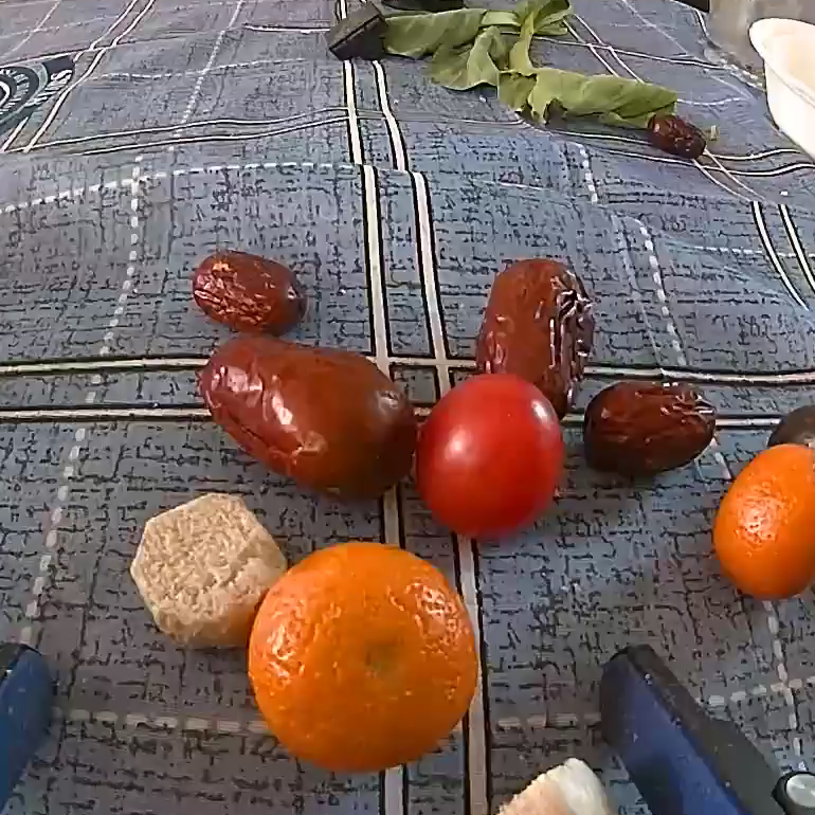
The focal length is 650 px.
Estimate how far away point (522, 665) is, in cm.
11.2
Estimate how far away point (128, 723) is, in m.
0.105
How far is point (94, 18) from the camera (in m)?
0.362
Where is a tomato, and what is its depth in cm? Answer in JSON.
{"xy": [491, 447], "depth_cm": 11.2}
